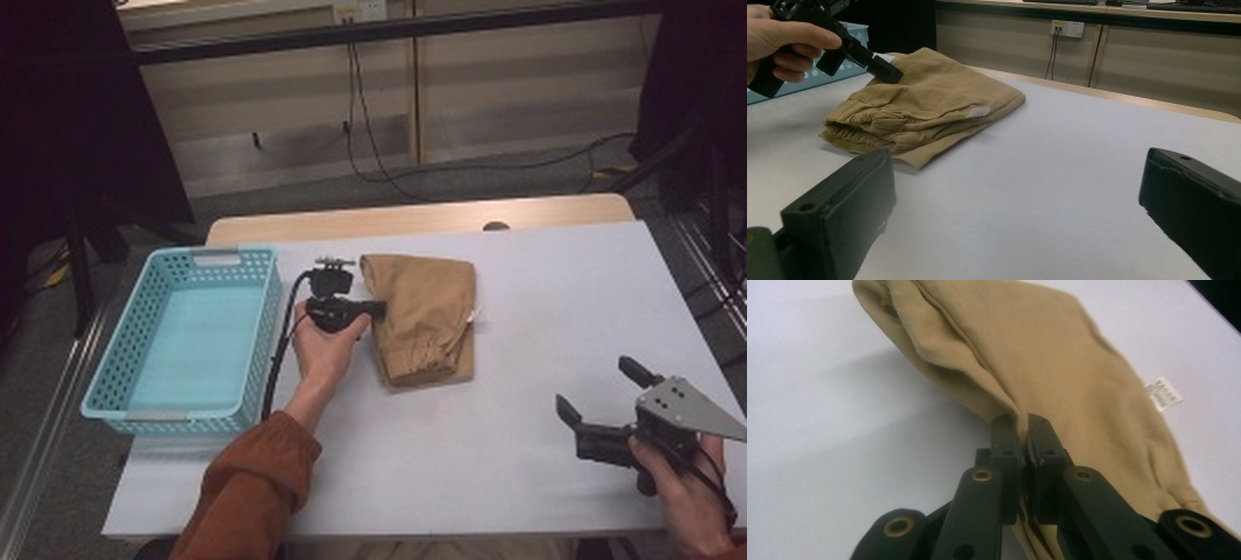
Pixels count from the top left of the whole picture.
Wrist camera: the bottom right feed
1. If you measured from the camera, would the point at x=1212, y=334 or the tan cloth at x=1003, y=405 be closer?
The tan cloth at x=1003, y=405.
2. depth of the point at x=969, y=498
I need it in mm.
About 63 millimeters.
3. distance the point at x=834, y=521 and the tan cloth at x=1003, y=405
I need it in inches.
About 3.4 inches.
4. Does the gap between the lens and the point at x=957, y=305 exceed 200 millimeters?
Nope.
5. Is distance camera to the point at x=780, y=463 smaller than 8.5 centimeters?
Nope.
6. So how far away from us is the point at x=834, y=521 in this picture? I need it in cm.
About 10.6 centimeters.
